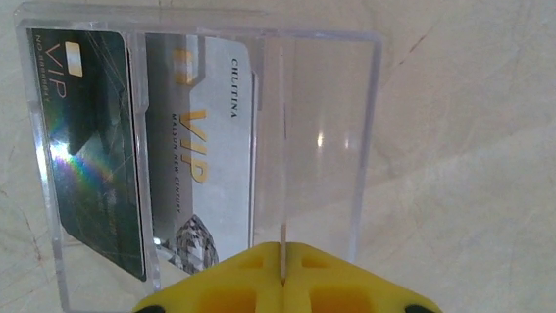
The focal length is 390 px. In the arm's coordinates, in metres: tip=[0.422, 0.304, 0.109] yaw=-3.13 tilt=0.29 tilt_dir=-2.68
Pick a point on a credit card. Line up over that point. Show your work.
Credit card: at (81, 65)
Going straight down, the gripper lands at: (229, 135)
Offset right in the picture ~ -0.049 m
Offset up in the picture ~ 0.042 m
Picture right, in the arm's axes = (cos(yaw), sin(yaw)) = (cos(-3.13), sin(-3.13)) = (-1.000, -0.012)
Picture up, in the arm's axes = (-sin(yaw), cos(yaw)) = (0.012, -1.000)
Move = offset right * picture right + offset up * picture up = -0.049 * (-1.000, -0.012) + 0.042 * (0.012, -1.000) = (0.050, -0.041) m
Goal = tip + move = (0.422, 0.304) + (0.050, -0.041) = (0.472, 0.263) m
Distance to move = sqrt(0.050**2 + (-0.041)**2) = 0.065 m
Already lined up (within 0.02 m)? 0.065 >= 0.02, so no
